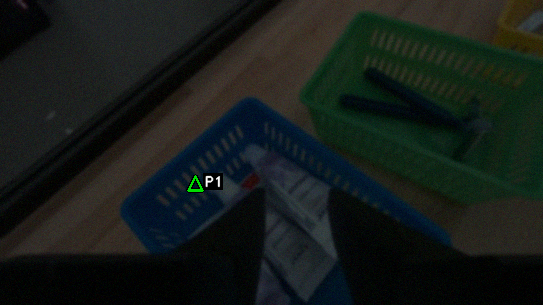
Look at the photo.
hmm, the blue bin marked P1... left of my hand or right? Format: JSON {"result": "left"}
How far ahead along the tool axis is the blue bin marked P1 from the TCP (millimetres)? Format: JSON {"result_mm": 77}
